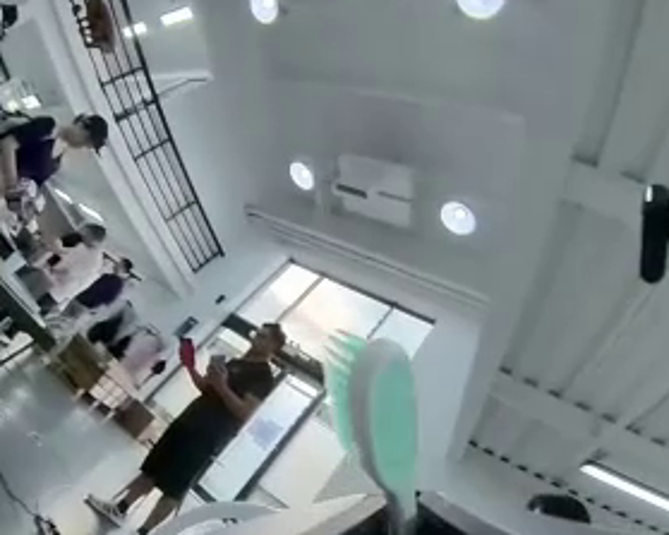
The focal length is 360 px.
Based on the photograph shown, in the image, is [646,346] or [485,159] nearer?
[646,346]

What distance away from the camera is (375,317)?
6201 mm

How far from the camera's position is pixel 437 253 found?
20.230ft

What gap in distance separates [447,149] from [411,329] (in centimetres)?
292.1

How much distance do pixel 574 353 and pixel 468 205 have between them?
145.95 inches

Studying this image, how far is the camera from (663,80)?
1.007 m

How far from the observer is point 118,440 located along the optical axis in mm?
4577

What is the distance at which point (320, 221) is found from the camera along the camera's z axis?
23.315 feet

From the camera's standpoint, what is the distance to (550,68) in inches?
43.83

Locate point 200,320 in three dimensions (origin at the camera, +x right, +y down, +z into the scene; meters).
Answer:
(-2.433, 0.904, 6.438)

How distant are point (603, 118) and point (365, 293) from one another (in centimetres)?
548.3

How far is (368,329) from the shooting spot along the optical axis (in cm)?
604.2

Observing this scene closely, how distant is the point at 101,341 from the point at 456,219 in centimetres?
606.7

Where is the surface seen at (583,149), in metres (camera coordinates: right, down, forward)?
(1.101, -0.577, 1.394)

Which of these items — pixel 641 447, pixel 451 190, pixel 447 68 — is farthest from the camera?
pixel 451 190

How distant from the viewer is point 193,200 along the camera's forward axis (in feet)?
22.176

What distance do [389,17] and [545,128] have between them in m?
4.403

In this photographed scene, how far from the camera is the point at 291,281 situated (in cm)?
713.6

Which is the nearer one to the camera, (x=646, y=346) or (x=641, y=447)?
(x=646, y=346)

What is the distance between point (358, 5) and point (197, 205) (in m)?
4.343

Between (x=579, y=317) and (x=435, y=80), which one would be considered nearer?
(x=579, y=317)

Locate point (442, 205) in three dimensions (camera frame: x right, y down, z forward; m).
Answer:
(1.731, -1.054, 5.748)

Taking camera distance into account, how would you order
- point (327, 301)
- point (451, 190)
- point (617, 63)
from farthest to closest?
point (327, 301), point (451, 190), point (617, 63)
